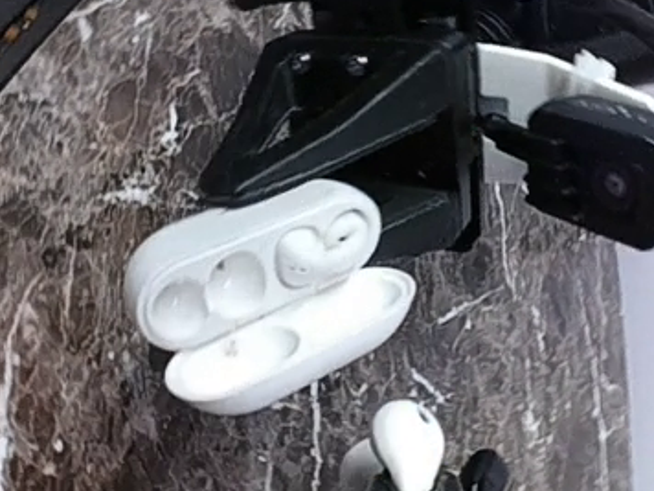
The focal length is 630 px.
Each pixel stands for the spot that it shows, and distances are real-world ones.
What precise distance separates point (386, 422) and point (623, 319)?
2.511ft

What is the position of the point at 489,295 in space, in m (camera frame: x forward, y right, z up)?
(0.520, 0.137, -0.043)

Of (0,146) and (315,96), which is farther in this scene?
(0,146)

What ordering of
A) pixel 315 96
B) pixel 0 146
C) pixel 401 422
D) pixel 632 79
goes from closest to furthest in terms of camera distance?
1. pixel 401 422
2. pixel 315 96
3. pixel 632 79
4. pixel 0 146

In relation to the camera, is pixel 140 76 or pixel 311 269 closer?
pixel 311 269

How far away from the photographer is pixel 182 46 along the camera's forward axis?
0.351 m

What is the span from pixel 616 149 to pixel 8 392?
0.233 m

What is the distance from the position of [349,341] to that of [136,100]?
222 mm

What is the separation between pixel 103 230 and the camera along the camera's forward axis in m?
0.282

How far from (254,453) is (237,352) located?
0.597ft

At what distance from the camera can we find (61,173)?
0.273 metres

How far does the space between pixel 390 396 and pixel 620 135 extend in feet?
0.888

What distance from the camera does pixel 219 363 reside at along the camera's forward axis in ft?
0.456

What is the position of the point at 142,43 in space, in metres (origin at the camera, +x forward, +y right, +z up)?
(0.330, -0.105, 0.110)

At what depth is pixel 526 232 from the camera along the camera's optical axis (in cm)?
61.6

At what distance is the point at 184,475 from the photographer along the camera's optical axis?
0.272 m

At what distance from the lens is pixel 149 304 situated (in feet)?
0.436

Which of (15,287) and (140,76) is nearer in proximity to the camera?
(15,287)

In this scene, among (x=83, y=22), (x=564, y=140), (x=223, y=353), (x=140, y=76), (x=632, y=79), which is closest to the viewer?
(x=223, y=353)

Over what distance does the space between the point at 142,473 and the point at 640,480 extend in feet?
2.036

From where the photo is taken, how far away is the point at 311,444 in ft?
1.090

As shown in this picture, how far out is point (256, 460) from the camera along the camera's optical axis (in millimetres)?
303

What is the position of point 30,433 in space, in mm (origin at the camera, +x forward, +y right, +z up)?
(228, -119, -76)
